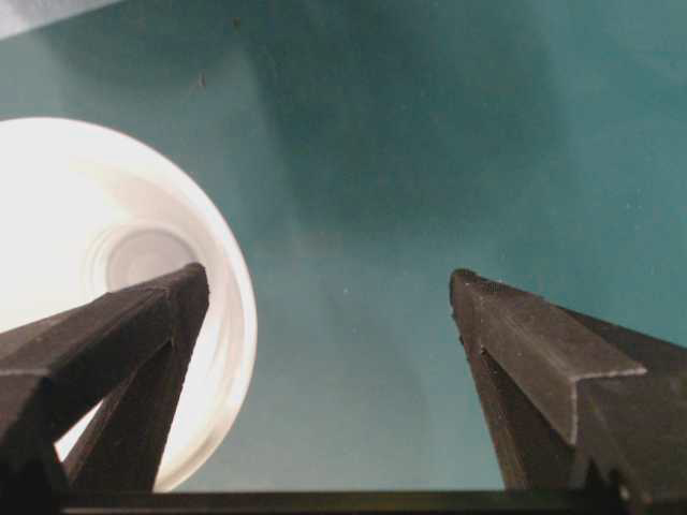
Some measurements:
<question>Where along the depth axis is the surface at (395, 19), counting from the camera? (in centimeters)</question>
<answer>About 20.1 cm</answer>
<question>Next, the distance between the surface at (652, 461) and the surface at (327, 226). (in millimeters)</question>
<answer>About 140 mm</answer>
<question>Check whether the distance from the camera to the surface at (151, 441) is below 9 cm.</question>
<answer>Nope</answer>
